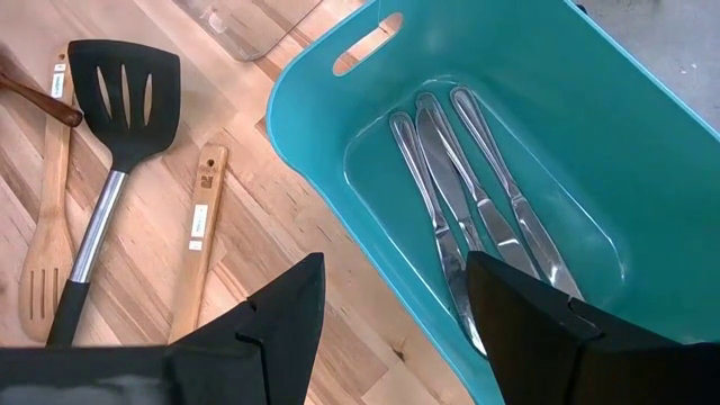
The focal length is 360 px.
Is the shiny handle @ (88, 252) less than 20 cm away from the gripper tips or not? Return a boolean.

False

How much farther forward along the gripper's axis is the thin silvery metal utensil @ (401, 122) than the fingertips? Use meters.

About 0.236 m along the axis.

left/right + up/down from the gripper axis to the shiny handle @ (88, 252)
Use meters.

Shift 0.268 m left and 0.103 m down.

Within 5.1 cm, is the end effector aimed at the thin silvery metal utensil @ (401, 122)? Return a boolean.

True

